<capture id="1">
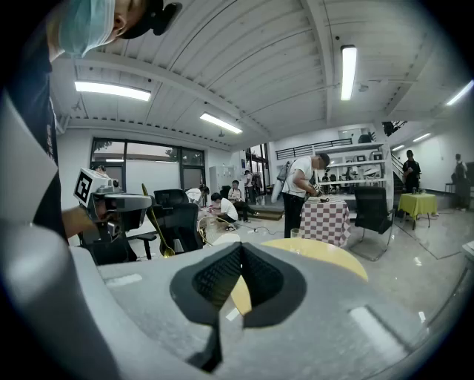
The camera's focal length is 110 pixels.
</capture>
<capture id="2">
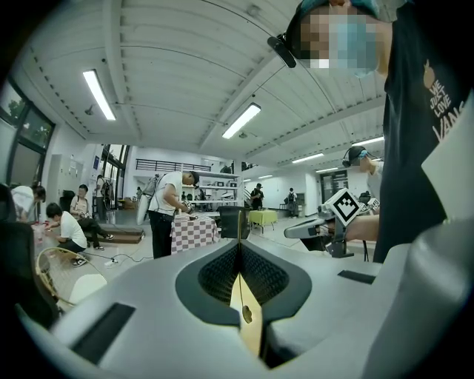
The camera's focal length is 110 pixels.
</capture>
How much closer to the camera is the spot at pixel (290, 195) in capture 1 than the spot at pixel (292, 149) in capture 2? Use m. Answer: 2.43 metres.
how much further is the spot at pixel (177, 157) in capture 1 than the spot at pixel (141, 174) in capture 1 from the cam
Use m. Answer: About 0.88 metres.
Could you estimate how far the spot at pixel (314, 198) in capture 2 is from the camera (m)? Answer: About 5.21 metres.
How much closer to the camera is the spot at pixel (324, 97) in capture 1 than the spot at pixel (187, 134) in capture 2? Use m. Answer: 1.21 metres.
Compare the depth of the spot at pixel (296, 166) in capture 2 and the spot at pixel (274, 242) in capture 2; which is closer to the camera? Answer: The spot at pixel (274, 242) in capture 2.
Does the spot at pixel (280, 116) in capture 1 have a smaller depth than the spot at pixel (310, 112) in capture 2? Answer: No.
